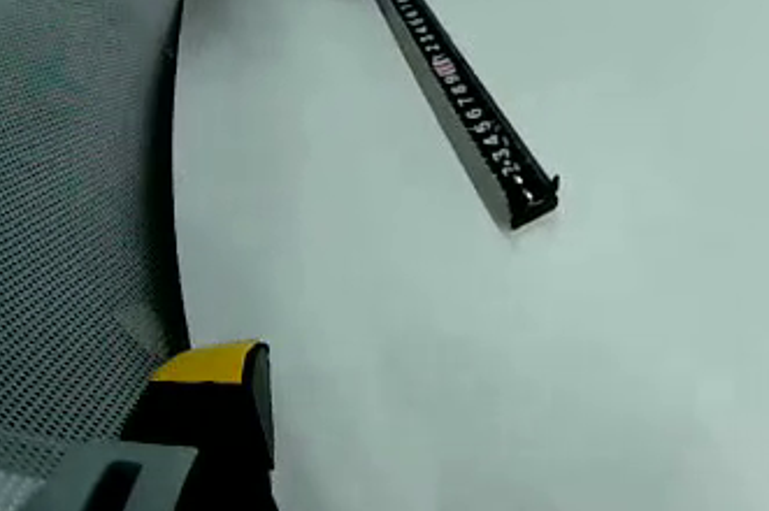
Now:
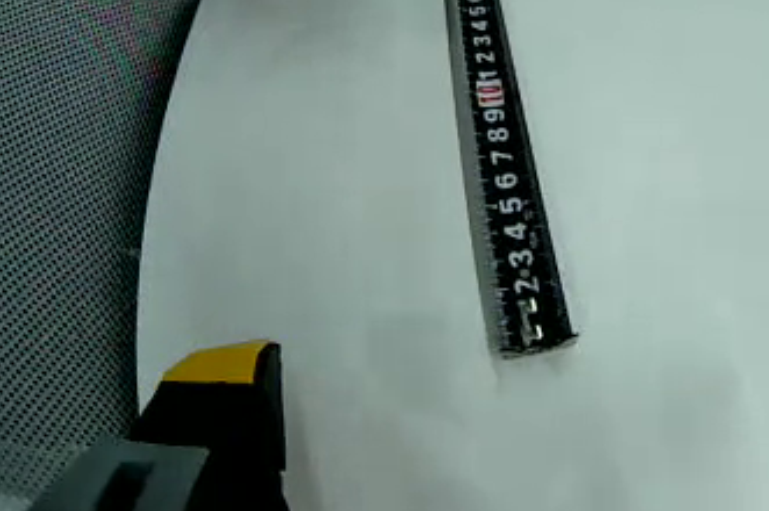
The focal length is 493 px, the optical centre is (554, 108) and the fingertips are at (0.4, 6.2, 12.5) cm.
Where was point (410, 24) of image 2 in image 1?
[364, 56]
